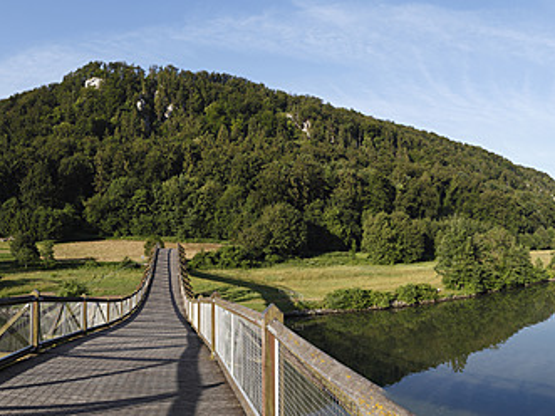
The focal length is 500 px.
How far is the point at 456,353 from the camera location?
31322 millimetres

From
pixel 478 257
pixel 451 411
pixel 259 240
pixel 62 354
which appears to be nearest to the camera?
pixel 62 354

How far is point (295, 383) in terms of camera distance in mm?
3741

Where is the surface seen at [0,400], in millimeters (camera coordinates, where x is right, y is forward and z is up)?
(-3114, 6585, -2233)

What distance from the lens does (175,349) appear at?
11340 millimetres

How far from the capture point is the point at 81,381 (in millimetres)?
7791

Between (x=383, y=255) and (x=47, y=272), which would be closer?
(x=47, y=272)

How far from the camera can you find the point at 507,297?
51340 millimetres

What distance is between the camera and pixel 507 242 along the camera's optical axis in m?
66.2

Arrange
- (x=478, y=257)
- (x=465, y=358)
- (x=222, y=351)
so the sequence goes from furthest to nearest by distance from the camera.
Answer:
(x=478, y=257)
(x=465, y=358)
(x=222, y=351)

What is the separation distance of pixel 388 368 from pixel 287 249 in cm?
4713

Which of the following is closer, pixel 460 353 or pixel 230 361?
pixel 230 361

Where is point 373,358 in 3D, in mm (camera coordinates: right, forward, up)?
(6093, 31076, -9502)

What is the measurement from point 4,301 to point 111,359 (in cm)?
238

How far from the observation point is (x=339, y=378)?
220 cm

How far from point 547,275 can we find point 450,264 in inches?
725

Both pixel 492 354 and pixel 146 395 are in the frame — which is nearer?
pixel 146 395

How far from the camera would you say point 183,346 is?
11882mm

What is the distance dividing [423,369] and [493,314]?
57.9ft

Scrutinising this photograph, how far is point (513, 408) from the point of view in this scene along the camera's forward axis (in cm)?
2114

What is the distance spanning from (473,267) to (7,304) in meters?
53.4

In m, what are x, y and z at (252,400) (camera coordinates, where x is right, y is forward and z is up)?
(-0.24, 5.56, -2.07)

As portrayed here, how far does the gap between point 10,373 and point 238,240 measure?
66109 mm
